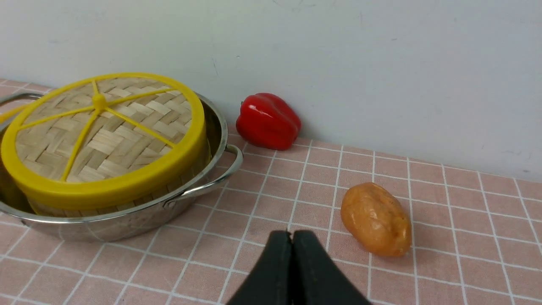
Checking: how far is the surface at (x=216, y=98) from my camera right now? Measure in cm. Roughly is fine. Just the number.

60

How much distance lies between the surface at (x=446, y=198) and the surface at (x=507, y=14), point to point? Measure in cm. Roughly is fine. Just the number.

23

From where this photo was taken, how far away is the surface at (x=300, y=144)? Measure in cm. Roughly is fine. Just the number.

58

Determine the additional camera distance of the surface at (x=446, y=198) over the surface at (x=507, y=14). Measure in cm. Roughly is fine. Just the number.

7

